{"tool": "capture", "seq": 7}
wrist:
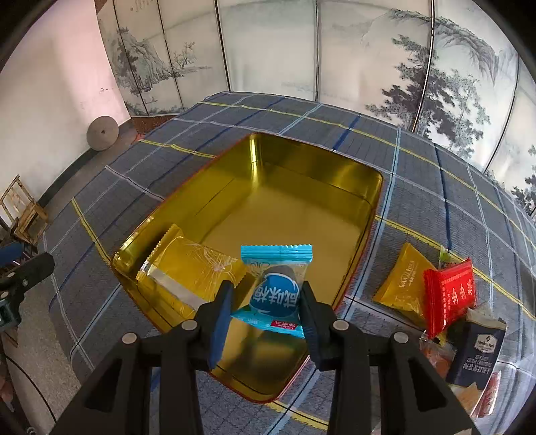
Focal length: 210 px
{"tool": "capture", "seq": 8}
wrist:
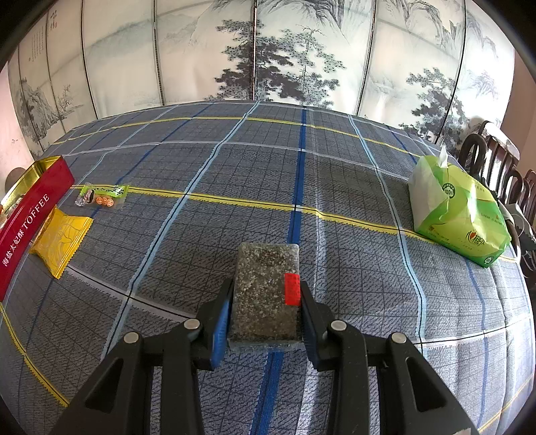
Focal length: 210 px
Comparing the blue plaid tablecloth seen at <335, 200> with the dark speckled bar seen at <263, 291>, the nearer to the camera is the dark speckled bar.
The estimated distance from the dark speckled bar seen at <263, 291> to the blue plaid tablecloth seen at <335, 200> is 13 cm.
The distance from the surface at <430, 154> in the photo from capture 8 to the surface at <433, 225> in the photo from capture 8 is 32 cm.
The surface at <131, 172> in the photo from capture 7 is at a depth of 32 cm.
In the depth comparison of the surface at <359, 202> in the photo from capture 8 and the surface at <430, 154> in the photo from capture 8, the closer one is the surface at <359, 202> in the photo from capture 8.
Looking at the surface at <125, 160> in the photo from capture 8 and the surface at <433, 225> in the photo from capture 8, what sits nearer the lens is the surface at <433, 225> in the photo from capture 8.
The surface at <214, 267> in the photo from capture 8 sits 14 cm from the camera.
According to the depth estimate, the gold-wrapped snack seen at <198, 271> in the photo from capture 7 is 17 cm from the camera.
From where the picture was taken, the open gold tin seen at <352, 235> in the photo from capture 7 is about 20 cm away.
